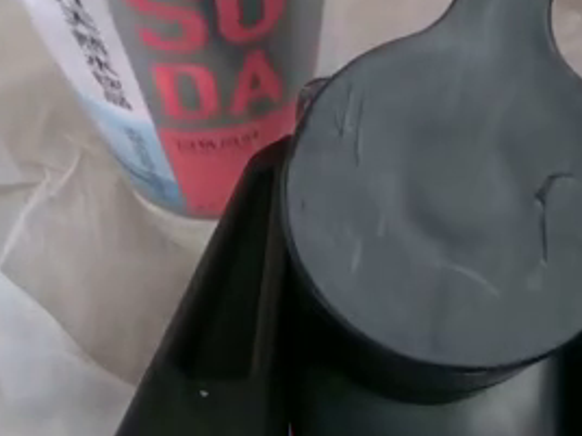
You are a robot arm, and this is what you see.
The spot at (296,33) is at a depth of 109 mm.
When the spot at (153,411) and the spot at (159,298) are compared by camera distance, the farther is the spot at (159,298).
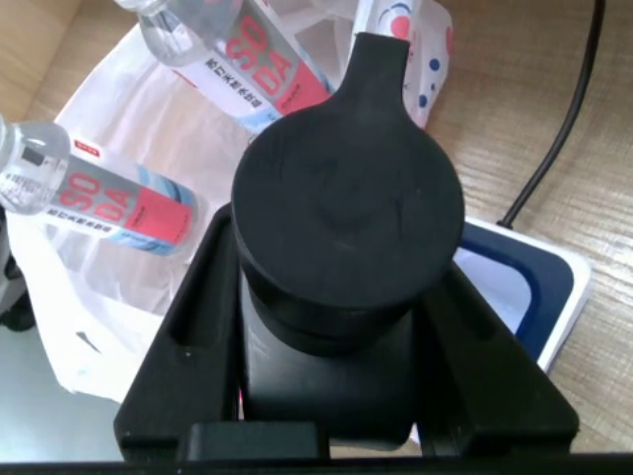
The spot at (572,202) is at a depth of 253 mm.
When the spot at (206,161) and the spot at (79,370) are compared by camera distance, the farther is the spot at (206,161).
